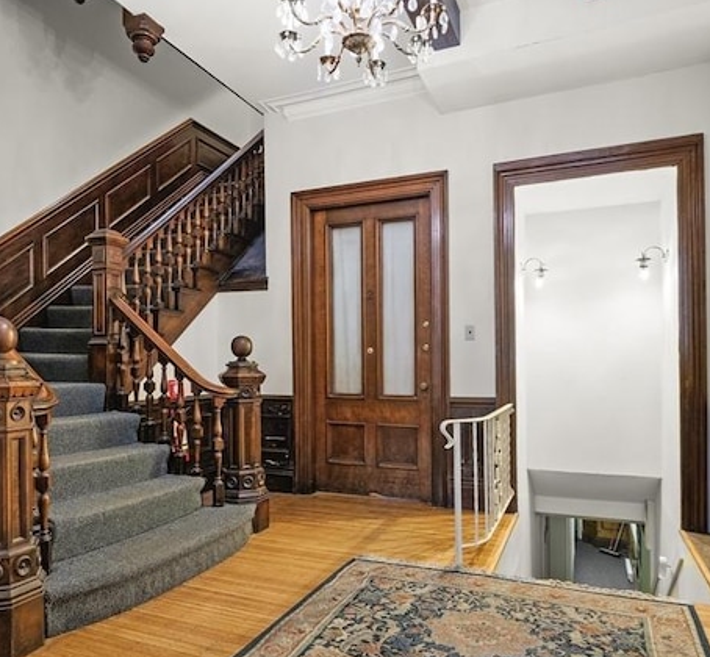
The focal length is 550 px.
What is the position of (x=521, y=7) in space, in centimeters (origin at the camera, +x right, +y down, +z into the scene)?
(99, -189, 327)

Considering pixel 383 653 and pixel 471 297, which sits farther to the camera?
pixel 471 297

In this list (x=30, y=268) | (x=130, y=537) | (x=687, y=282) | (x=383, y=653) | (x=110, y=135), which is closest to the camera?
(x=383, y=653)

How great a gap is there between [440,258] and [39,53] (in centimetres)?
381

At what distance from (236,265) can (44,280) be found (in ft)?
5.07

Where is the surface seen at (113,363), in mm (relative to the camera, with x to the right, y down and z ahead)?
(-1555, 237, 3676)

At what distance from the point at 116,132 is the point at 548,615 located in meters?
5.55

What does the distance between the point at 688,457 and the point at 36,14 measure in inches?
239

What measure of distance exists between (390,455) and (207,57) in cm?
317

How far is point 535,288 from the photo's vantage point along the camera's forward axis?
539cm

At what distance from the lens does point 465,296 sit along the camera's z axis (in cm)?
396

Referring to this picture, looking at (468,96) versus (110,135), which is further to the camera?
(110,135)

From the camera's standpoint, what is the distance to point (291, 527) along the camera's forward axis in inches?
138

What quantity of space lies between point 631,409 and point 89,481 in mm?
4429

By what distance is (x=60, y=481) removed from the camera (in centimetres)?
278

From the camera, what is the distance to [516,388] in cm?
387

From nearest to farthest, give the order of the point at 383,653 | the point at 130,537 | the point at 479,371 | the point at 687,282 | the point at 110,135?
the point at 383,653
the point at 130,537
the point at 687,282
the point at 479,371
the point at 110,135

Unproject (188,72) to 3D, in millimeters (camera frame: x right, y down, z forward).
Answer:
(-1785, -2764, 6251)

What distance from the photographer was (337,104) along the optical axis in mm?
4472

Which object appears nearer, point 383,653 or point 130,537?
point 383,653

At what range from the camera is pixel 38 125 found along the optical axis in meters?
4.87

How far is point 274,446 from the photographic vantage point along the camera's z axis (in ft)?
15.0

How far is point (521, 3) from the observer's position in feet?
10.7
